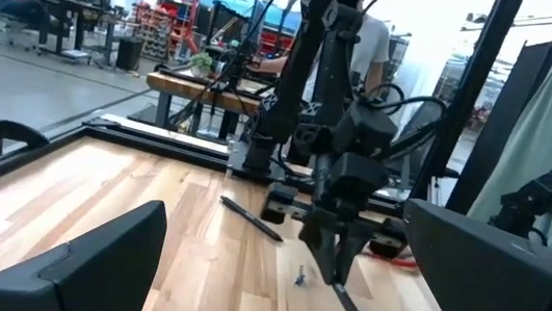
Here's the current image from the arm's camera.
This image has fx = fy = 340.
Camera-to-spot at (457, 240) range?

8.5 cm

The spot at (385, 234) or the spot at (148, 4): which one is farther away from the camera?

the spot at (148, 4)

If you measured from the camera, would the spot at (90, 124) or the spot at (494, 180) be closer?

the spot at (90, 124)

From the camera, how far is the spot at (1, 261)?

32.8 cm

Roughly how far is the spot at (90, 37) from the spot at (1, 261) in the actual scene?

607.1 cm

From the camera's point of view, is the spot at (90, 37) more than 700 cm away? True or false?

false

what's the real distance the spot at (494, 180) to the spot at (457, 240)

303.1 cm

